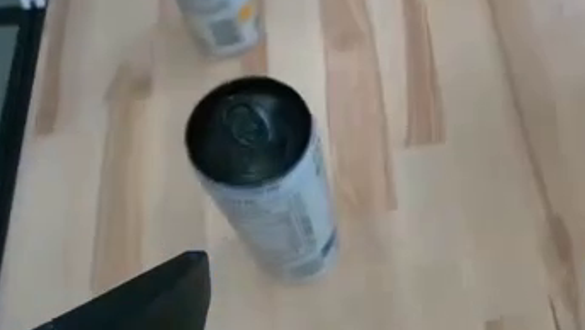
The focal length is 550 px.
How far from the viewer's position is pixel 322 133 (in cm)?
41.2

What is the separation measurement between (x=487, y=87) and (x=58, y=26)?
0.36m

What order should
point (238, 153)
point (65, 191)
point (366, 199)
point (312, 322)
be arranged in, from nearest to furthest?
1. point (238, 153)
2. point (312, 322)
3. point (366, 199)
4. point (65, 191)

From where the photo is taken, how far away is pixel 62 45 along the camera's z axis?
0.49m

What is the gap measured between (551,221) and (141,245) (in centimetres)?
28.0

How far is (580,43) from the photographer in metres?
0.41

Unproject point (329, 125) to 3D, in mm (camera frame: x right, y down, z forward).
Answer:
(28, -30, 414)

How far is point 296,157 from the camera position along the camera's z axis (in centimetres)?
23.1

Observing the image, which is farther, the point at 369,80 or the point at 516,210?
the point at 369,80

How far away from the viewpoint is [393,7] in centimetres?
45.4

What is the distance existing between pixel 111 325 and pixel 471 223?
1.058 feet

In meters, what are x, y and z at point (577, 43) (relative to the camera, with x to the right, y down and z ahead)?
(0.224, -0.096, 0.413)

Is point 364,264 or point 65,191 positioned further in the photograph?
point 65,191

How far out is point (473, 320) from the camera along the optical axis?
13.19 inches

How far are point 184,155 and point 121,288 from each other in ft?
1.10

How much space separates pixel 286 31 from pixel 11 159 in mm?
230

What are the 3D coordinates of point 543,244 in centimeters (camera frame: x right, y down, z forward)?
(16.7, 5.2, 34.9)

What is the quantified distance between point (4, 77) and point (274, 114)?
0.33 meters

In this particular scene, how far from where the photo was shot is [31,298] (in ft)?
1.28

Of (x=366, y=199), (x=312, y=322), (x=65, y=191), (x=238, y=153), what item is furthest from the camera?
(x=65, y=191)

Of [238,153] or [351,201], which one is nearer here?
[238,153]

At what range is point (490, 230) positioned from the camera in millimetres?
359

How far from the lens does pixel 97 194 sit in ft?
1.37
